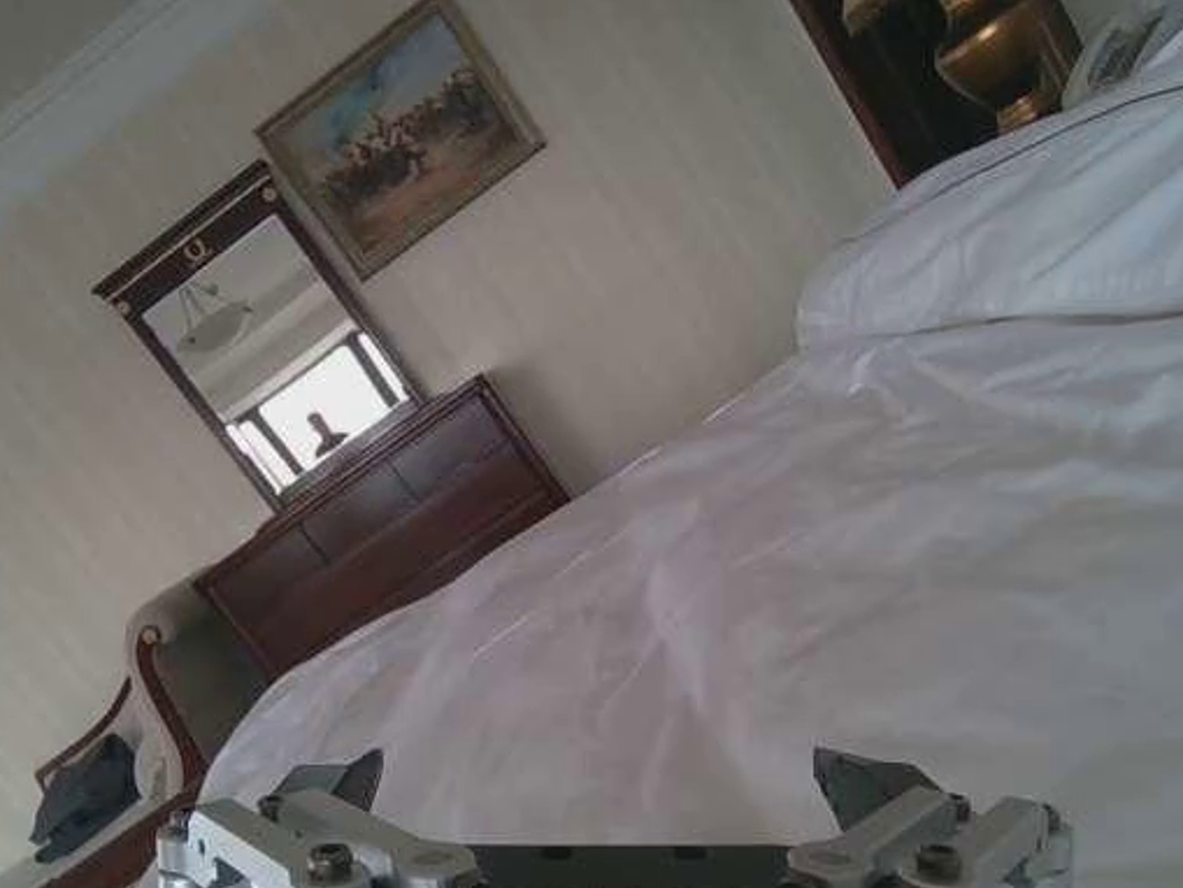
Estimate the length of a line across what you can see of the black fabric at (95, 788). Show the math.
Real size ≈ 42.6 cm
Edge pixels: (31, 838), (134, 758)
Size in pixels = √((134 − 31)² + (838 − 758)²) = 130 px
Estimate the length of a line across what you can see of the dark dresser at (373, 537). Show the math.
Real size ≈ 112.1 cm
Edge pixels: (239, 631), (521, 434)
Size in pixels = √((521 − 239)² + (631 − 434)²) = 344 px
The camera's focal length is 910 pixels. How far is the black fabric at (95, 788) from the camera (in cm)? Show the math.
Distance from the camera = focal length × real size / size in pixels = 910 × 42.6 / 130 = 298.2 cm
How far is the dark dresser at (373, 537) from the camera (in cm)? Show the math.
Distance from the camera = focal length × real size / size in pixels = 910 × 112.1 / 344 = 296.5 cm
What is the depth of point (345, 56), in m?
3.065
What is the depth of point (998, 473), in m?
0.551
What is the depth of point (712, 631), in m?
0.590
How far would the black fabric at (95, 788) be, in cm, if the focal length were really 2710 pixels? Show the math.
Distance from the camera = focal length × real size / size in pixels = 2710 × 42.6 / 130 = 888.0 cm
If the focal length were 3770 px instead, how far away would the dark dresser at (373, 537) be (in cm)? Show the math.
Distance from the camera = focal length × real size / size in pixels = 3770 × 112.1 / 344 = 1228.5 cm
